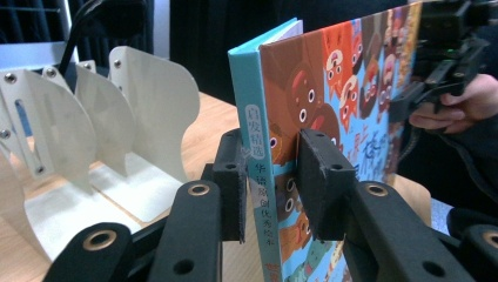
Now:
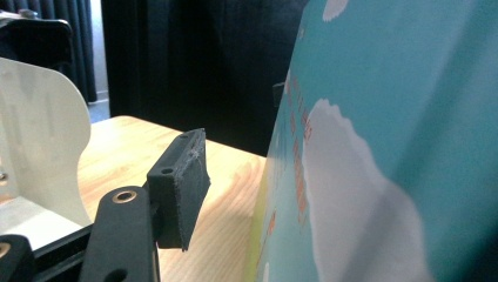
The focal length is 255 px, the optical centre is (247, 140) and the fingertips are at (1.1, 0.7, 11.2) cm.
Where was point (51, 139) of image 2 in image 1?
[154, 108]
